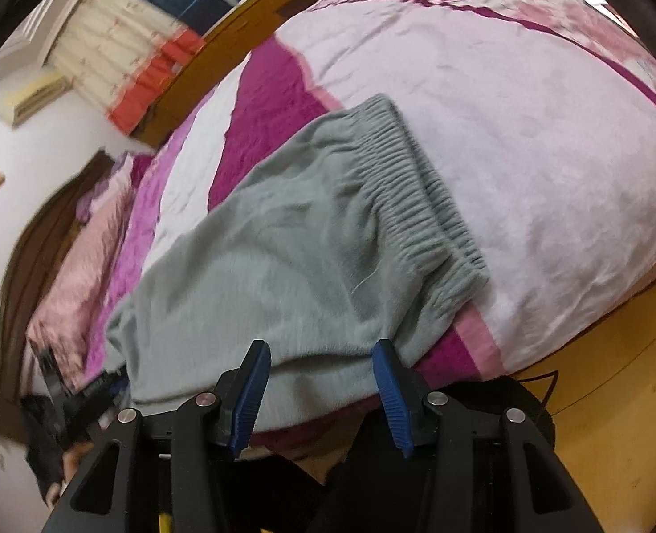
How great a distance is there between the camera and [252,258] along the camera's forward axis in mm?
178

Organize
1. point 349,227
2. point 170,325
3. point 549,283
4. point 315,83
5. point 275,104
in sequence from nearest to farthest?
1. point 549,283
2. point 349,227
3. point 170,325
4. point 315,83
5. point 275,104

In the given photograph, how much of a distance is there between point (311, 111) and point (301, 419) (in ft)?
0.851

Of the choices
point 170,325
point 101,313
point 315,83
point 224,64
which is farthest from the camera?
point 224,64

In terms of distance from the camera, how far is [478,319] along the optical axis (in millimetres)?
102

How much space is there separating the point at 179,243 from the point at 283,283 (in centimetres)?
13.0

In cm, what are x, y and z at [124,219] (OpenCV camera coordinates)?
(-85.1, -20.7, 91.3)

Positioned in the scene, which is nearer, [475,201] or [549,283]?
[549,283]

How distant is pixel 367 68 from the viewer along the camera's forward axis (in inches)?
8.50

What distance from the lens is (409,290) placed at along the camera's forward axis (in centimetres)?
11.0

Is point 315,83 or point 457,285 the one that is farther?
point 315,83

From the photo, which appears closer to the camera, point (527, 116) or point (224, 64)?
point (527, 116)

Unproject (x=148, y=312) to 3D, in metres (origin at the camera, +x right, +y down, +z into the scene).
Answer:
(-0.211, 0.053, 0.269)

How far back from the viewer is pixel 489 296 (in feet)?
0.330

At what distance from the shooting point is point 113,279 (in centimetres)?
69.8

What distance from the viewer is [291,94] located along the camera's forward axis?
29.7 centimetres

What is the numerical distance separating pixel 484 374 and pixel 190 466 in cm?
11.9

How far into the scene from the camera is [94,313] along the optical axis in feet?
2.132

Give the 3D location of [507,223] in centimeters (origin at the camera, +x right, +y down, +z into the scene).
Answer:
(7.8, -1.9, 10.0)

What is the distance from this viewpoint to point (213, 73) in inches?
67.33

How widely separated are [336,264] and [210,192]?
0.809 ft

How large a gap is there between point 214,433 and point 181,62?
2.772 metres

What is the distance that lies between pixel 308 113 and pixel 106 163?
2.173 m
